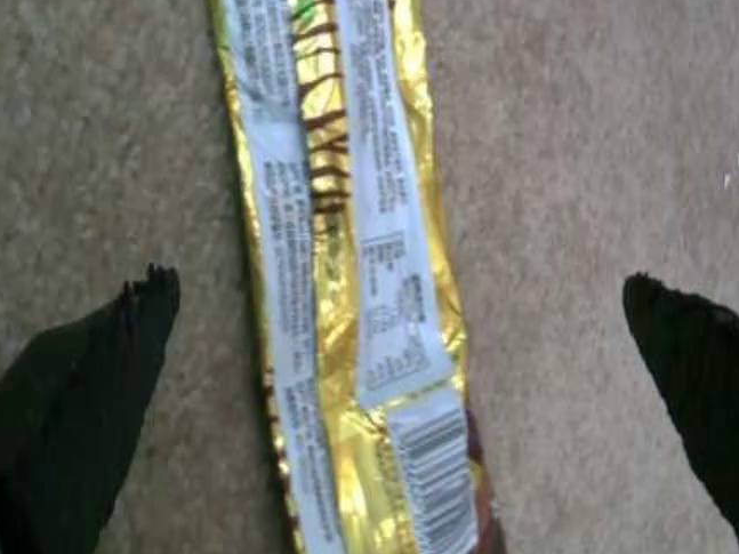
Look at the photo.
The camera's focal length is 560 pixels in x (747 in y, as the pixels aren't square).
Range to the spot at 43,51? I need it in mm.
116
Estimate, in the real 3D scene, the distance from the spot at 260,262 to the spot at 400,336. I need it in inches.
1.9
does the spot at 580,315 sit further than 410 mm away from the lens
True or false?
false
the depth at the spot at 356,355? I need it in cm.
15.7
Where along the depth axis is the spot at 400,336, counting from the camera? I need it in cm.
16.8
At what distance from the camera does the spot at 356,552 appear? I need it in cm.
14.9
